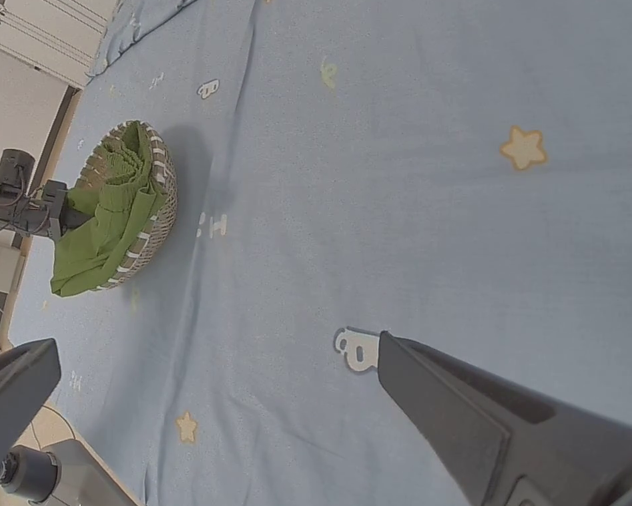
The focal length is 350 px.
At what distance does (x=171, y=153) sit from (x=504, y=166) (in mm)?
470

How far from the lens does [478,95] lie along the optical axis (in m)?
0.281

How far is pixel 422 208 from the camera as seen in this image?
296mm

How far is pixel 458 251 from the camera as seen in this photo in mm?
274

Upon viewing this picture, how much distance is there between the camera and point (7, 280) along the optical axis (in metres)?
2.280

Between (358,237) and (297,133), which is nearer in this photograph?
(358,237)

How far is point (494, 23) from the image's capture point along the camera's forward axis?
0.278 meters

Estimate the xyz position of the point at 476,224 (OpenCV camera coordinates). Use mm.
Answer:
(125, -18, 271)

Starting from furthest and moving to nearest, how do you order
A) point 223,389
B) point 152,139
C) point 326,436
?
point 152,139, point 223,389, point 326,436

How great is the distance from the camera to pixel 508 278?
0.827 feet

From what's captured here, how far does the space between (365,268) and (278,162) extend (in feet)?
0.532

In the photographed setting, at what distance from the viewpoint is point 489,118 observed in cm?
27.5

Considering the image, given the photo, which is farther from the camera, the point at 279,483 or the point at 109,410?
the point at 109,410

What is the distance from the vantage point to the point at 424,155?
0.301 metres

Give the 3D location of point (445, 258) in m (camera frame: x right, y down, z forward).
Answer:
(0.101, 0.006, 0.279)

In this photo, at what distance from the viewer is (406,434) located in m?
0.265

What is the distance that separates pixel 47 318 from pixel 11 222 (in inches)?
16.22

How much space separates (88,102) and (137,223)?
2.867 ft

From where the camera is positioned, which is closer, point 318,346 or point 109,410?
point 318,346

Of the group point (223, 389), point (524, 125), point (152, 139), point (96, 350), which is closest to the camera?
point (524, 125)

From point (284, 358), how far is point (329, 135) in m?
0.228

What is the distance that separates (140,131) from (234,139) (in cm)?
14.7

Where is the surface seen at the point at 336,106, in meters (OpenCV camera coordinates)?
(0.027, -0.156, 0.362)
